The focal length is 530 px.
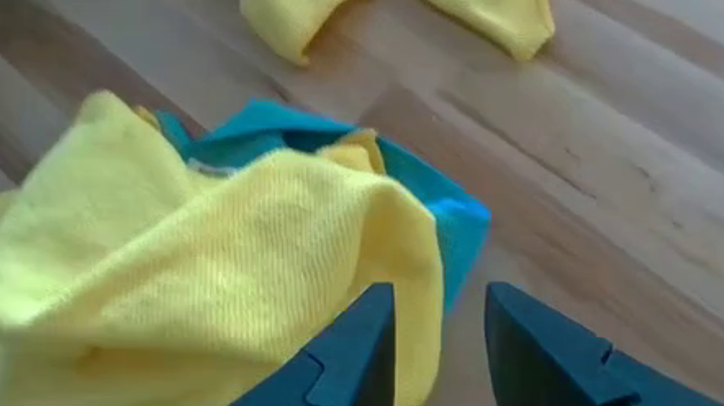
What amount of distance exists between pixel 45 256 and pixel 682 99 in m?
0.288

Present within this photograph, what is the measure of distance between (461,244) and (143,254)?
0.122 metres

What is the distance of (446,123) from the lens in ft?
0.865

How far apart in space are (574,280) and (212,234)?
15.2cm

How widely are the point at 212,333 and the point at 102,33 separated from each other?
0.743 ft

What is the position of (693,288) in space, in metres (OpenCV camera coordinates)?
(0.142, 0.037, 0.217)

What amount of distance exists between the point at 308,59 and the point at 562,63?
0.133 meters

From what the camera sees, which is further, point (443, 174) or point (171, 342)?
point (443, 174)

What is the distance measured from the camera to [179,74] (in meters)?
0.302

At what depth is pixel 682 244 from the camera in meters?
0.224

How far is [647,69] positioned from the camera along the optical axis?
25.5 centimetres

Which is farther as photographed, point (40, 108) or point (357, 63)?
point (40, 108)

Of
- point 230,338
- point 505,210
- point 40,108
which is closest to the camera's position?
point 230,338

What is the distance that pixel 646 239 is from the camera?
0.746ft

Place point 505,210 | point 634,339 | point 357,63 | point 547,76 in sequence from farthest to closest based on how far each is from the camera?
point 357,63 → point 547,76 → point 505,210 → point 634,339

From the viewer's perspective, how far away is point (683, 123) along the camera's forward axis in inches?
9.54

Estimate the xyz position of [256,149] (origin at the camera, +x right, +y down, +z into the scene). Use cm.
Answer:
(-4.9, -2.5, 25.3)

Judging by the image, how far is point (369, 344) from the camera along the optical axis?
7.5cm

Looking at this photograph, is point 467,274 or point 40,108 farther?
point 40,108

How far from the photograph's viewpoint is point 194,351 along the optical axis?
0.597 ft

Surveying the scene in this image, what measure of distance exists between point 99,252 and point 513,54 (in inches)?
8.22

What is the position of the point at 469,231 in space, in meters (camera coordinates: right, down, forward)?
(0.045, 0.012, 0.219)

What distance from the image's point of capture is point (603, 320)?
0.719ft
